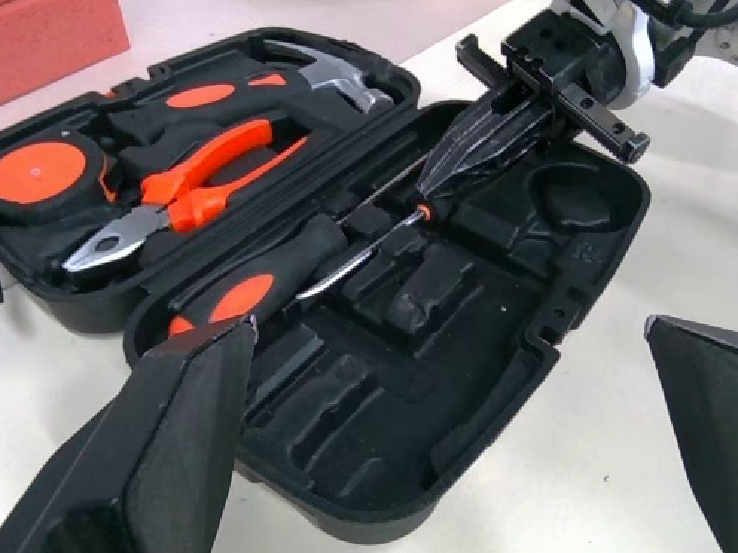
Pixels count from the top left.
Report the depth value at the surface at <470, 188>. Reply in plain English. Answer: In this image, the depth of the surface at <470, 188> is roughly 289 mm.
The surface at <387, 18>: more than 700 mm from the lens or not? Yes or no? Answer: No.
closest to cam between the surface at <508, 268> and the surface at <290, 43>? Reply in plain English. Answer: In the comparison between the surface at <508, 268> and the surface at <290, 43>, the closer to the camera is the surface at <508, 268>.
